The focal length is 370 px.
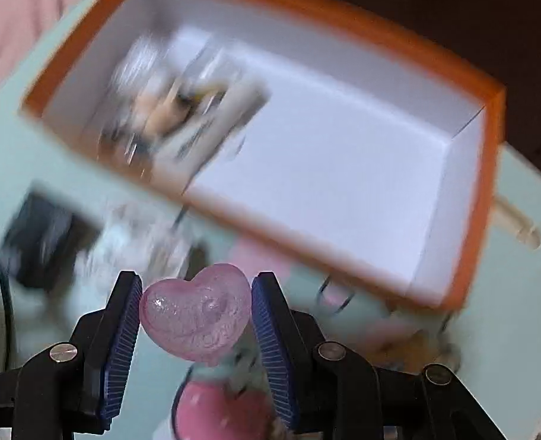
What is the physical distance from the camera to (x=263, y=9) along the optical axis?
0.18m

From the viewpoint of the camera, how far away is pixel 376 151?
216 millimetres

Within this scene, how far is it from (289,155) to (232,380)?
0.13 m

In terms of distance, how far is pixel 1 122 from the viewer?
8.07 inches

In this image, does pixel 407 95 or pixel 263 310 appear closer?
pixel 263 310

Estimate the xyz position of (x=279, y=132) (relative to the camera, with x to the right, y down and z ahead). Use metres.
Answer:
(0.006, -0.051, 0.213)

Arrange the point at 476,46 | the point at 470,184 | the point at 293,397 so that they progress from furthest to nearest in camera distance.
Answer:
the point at 476,46 → the point at 470,184 → the point at 293,397

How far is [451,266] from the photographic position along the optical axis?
156 mm

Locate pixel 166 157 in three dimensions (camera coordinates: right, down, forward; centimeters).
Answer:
(-6.0, -3.6, 20.3)

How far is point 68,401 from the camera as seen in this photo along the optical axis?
0.204 feet

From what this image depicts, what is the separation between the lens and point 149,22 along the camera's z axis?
8.34 inches

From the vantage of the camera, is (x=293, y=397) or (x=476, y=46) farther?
(x=476, y=46)

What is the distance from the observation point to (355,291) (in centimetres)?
19.9

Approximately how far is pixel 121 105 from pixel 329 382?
18.9 cm

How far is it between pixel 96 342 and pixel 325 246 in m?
0.14

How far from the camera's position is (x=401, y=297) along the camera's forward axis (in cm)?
14.2

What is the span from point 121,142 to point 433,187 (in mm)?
197

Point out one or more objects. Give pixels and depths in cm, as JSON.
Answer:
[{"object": "orange box", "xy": [474, 202], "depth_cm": 15.9}]
